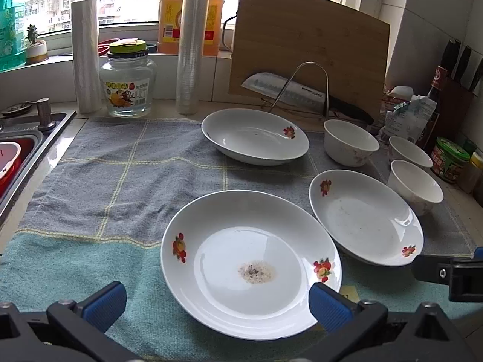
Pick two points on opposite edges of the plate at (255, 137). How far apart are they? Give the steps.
True size: about 18.1 cm
Opposite edges: (201, 127), (308, 147)
Size in the image = sqrt((308 - 201)^2 + (147 - 127)^2) = 109 px
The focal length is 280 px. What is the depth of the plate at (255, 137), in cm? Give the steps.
Distance = focal length * true size / size in the image = 280 * 18.1 / 109 = 46.5 cm
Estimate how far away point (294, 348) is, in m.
0.232
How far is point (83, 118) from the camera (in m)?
0.509
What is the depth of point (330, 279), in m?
0.262
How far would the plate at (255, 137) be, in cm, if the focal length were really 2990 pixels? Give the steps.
Distance = focal length * true size / size in the image = 2990 * 18.1 / 109 = 496.5 cm
